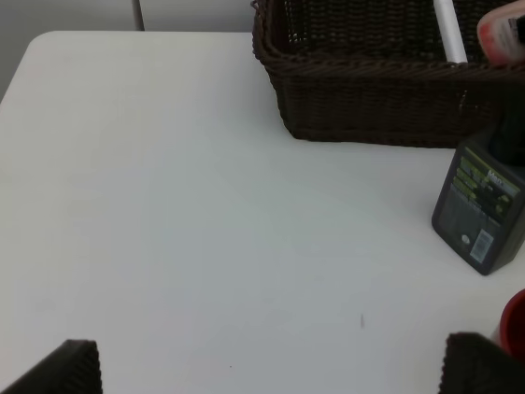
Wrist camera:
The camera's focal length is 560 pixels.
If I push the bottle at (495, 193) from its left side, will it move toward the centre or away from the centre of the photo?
Away from the centre.
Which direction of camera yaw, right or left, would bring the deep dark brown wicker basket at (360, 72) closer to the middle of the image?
Right.
